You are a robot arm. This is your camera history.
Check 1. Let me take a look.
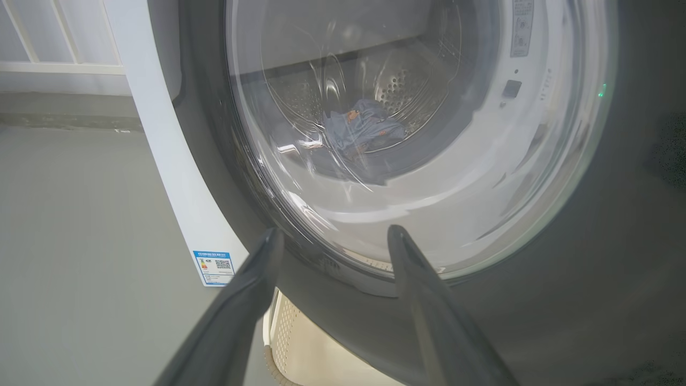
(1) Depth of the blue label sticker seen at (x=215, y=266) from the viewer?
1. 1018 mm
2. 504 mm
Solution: 2
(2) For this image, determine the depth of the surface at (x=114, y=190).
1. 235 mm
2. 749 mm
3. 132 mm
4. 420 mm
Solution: 2
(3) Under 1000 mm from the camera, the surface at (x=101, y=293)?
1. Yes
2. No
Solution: 1
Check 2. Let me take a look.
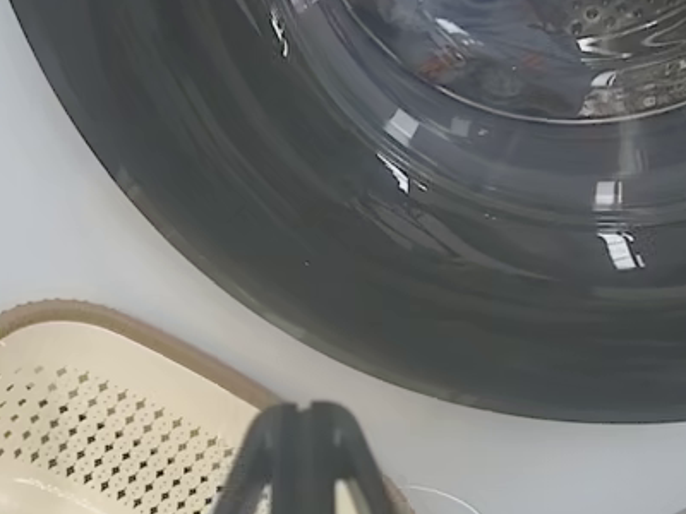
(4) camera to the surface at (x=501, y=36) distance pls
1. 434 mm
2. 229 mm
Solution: 1
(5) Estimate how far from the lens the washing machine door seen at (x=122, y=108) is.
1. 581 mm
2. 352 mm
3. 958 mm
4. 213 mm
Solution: 2
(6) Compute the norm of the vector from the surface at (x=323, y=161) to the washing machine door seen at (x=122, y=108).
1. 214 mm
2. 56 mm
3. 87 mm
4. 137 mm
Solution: 3
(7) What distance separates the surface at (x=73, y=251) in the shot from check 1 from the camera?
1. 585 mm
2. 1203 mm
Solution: 1
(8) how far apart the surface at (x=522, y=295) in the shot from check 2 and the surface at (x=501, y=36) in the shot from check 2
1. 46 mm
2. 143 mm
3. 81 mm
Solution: 2
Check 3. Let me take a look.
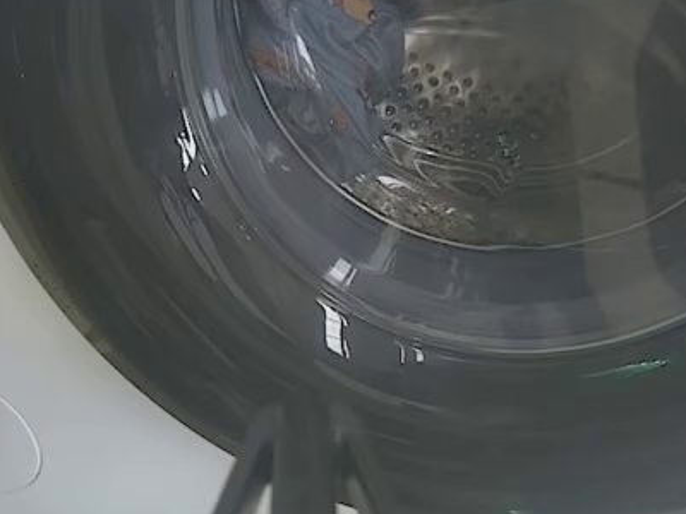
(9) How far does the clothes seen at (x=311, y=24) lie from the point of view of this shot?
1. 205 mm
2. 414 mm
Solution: 2
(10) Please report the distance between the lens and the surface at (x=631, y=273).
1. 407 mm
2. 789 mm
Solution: 1
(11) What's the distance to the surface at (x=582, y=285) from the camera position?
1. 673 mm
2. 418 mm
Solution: 2
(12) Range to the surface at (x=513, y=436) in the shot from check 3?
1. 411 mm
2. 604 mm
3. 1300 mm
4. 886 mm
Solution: 1
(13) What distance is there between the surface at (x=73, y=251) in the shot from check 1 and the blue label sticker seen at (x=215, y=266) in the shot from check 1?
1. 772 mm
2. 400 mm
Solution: 2
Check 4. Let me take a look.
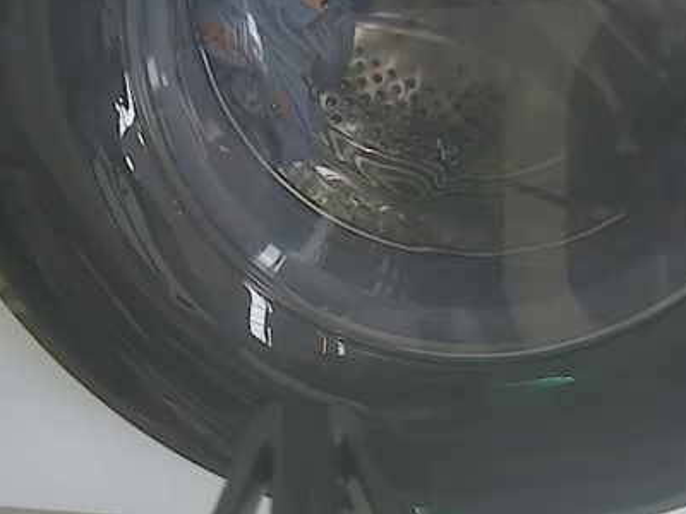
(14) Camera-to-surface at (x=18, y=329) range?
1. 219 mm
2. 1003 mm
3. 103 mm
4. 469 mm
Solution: 4
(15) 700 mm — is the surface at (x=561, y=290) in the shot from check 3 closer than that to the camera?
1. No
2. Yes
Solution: 2
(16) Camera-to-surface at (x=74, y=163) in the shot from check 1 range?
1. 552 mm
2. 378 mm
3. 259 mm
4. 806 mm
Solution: 4
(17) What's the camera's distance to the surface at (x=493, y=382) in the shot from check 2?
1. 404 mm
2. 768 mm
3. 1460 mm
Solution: 1
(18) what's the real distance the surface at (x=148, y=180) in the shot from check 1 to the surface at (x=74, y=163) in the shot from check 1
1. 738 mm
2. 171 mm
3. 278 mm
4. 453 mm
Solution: 3
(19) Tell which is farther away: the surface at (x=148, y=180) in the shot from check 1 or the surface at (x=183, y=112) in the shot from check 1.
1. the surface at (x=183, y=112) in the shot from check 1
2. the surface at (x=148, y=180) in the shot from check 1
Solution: 2
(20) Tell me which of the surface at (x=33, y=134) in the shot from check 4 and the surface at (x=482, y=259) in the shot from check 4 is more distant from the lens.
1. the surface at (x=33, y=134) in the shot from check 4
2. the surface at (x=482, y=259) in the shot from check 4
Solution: 2
